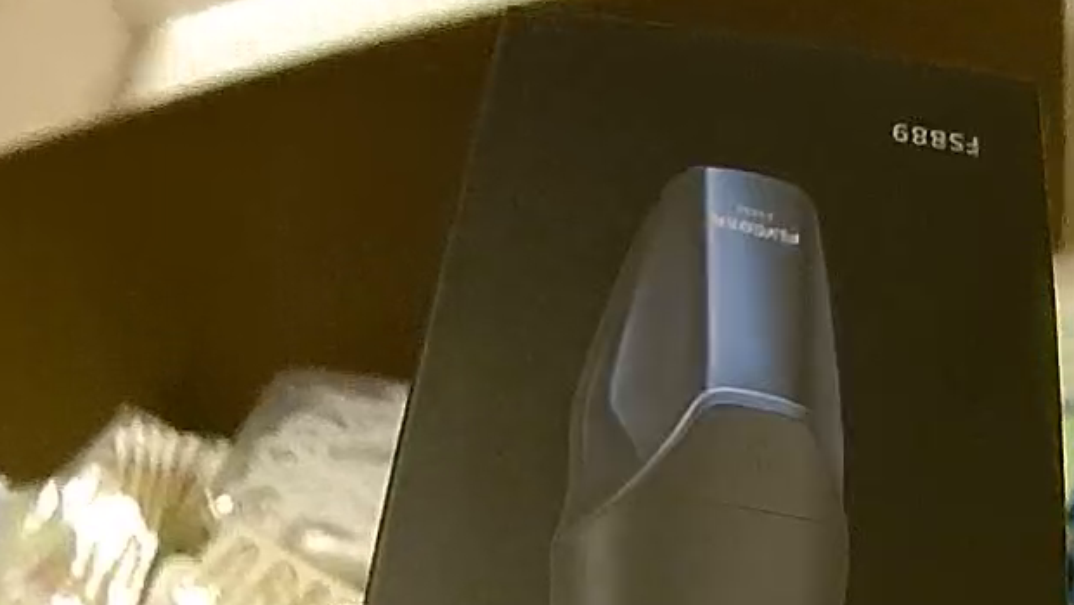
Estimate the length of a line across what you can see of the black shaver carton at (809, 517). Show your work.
Physical size ~ 6.7 cm
Endpoints: (398, 462), (1061, 551)
Apparent size = sqrt((1061 - 398)**2 + (551 - 462)**2) = 669 px
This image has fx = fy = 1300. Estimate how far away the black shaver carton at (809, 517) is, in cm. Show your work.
Distance = focal length * physical size / apparent size = 1300 * 6.7 / 669 = 13.0 cm
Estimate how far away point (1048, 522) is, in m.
0.13
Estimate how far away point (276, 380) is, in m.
0.35
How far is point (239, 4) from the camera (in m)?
0.53
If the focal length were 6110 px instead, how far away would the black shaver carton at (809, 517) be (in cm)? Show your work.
Distance = focal length * physical size / apparent size = 6110 * 6.7 / 669 = 61.2 cm
